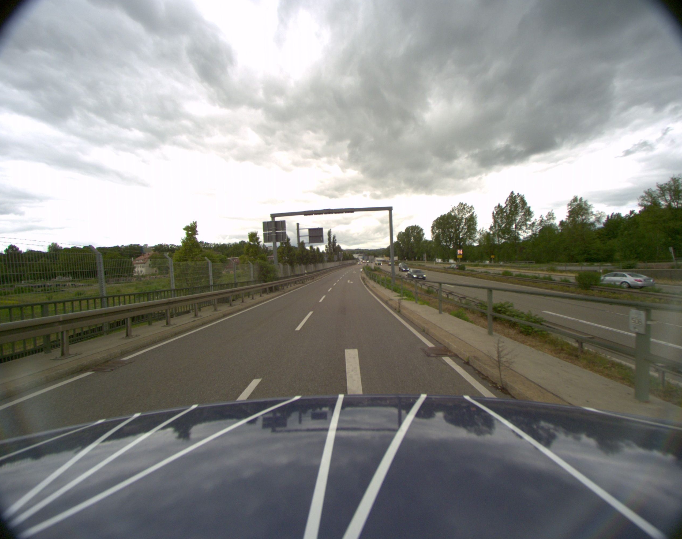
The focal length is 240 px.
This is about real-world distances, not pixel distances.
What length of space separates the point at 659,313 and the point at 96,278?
25378 millimetres

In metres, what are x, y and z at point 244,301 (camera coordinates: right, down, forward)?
(-5.27, 1.77, 13.27)

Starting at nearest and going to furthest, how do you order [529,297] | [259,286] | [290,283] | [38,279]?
[38,279]
[259,286]
[529,297]
[290,283]

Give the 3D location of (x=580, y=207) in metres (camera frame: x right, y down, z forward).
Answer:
(47.41, -12.17, 48.58)

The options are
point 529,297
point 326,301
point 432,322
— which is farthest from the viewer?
point 529,297

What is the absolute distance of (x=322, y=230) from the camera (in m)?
39.6

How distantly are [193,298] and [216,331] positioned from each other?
9.59 ft

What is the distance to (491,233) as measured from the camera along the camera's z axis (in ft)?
246

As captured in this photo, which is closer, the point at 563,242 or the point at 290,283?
the point at 290,283

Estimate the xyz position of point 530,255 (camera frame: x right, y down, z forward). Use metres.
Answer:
(53.88, -4.05, 69.75)

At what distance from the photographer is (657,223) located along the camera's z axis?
35717 mm

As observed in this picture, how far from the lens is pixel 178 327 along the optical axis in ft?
25.2

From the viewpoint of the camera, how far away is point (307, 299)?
48.2ft

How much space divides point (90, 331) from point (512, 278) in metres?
34.2

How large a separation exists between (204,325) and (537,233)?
7706 cm

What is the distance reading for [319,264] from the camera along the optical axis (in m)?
46.8

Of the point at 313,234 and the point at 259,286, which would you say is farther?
the point at 313,234

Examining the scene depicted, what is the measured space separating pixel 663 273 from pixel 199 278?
43667 mm

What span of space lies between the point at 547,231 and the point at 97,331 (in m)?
77.7

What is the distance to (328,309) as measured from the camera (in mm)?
10857

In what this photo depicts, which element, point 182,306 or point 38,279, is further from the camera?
point 182,306

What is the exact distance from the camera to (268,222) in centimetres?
2353

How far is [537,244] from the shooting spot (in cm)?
6210
